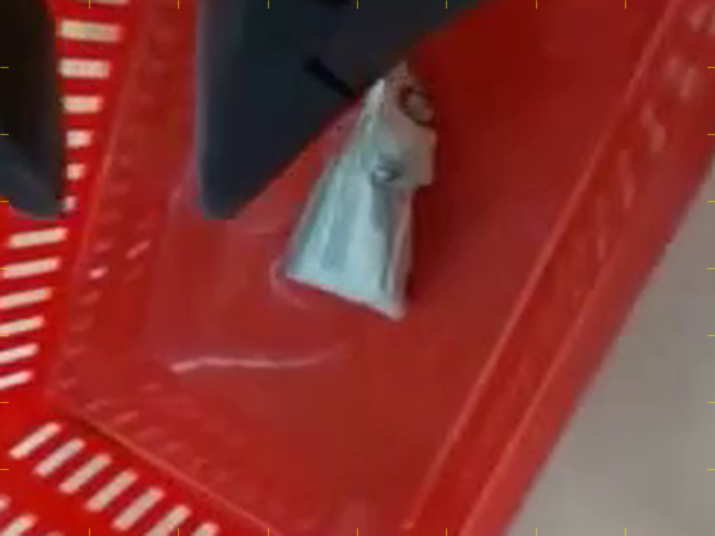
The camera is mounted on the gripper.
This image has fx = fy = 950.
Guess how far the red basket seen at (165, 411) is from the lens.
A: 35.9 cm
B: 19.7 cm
B
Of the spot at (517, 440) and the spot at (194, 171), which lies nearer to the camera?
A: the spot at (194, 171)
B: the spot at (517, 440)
B
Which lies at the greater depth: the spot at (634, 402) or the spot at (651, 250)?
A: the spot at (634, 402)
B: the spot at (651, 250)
A
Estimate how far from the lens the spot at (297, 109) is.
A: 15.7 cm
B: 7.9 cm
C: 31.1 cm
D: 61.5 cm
B
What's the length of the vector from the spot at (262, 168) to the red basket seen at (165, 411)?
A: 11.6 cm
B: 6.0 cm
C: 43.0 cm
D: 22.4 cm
A
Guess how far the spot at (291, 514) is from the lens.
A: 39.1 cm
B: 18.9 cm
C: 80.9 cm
B
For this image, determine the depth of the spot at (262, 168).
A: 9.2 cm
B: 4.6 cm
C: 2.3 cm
A
